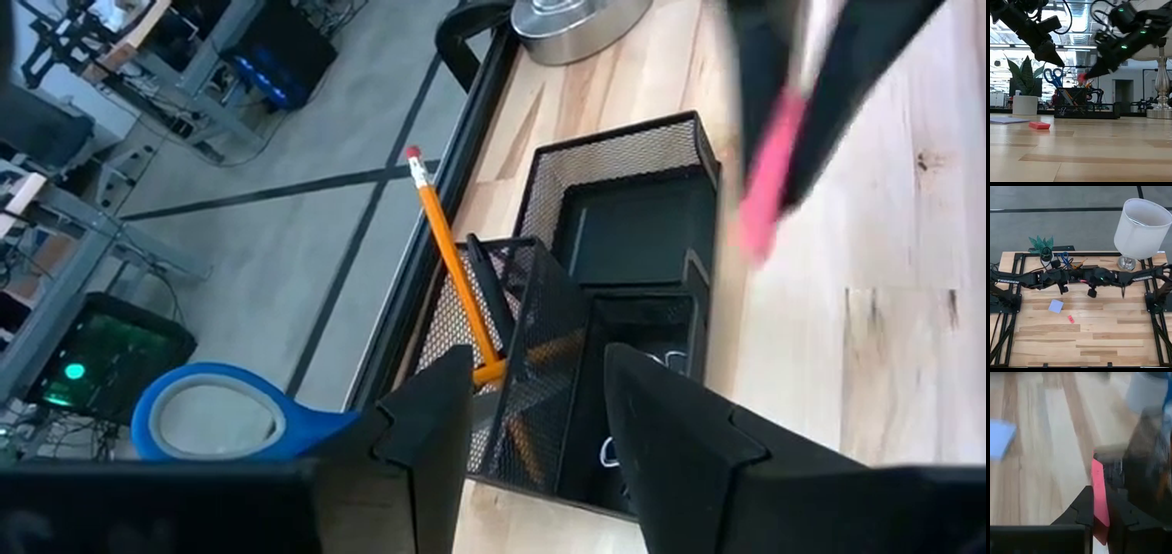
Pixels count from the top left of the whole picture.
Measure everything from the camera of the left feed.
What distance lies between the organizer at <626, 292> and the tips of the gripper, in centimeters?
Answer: 14.4 cm
